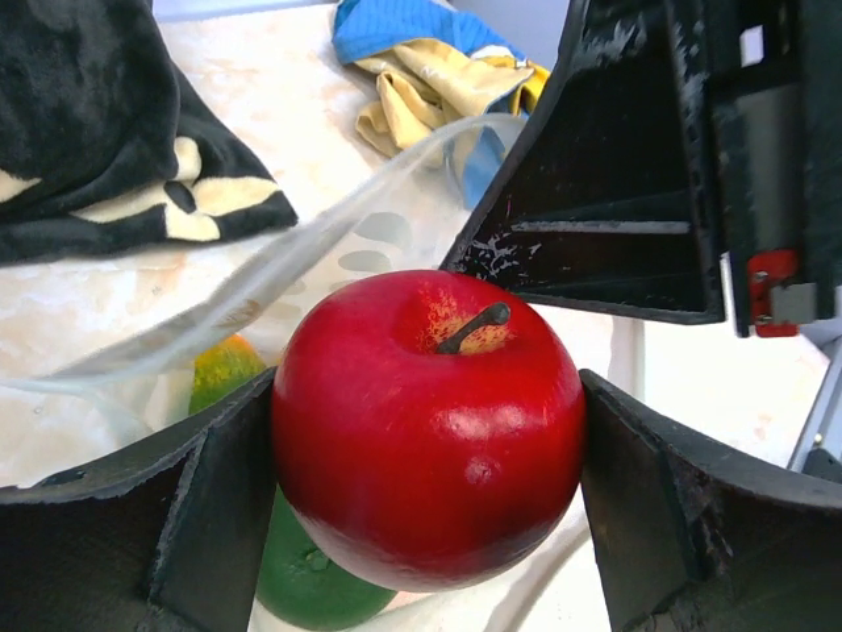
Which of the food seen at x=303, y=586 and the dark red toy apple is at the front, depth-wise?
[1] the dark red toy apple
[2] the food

[1] the dark red toy apple

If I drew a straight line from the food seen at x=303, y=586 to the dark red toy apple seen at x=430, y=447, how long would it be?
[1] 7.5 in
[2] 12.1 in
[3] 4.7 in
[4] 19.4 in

[3] 4.7 in

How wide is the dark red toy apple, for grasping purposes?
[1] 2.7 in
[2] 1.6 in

[1] 2.7 in

